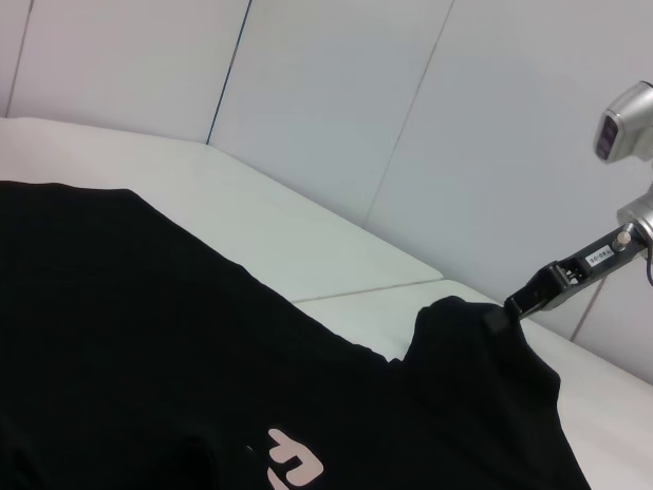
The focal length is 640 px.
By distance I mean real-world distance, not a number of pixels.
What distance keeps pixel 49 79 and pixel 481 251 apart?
2.369 feet

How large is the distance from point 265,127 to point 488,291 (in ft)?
1.69

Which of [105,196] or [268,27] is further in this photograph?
[268,27]

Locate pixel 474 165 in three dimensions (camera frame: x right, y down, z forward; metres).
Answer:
(0.231, -0.125, 1.011)

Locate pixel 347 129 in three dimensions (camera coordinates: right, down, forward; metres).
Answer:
(0.036, -0.203, 1.126)

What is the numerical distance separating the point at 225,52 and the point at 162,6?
158 mm

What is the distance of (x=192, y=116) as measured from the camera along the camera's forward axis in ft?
4.01

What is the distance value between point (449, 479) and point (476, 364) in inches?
4.46

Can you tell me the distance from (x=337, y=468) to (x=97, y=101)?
837 mm

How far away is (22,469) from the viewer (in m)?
0.31

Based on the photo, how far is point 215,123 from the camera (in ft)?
4.15

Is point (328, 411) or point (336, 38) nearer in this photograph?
point (328, 411)

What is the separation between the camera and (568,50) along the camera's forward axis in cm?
93.4

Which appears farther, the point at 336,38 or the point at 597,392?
the point at 336,38

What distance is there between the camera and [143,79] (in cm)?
111.8

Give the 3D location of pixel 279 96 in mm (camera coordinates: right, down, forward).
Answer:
(-87, -276, 1194)

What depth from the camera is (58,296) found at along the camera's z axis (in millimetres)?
510

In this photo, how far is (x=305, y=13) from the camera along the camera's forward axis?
1.16m

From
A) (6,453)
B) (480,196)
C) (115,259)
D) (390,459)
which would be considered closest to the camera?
(6,453)

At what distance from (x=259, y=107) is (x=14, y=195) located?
0.63 metres

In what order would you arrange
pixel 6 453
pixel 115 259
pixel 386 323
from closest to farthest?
pixel 6 453 → pixel 115 259 → pixel 386 323

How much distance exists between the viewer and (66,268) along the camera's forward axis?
55.7cm

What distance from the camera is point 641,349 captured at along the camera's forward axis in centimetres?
89.0
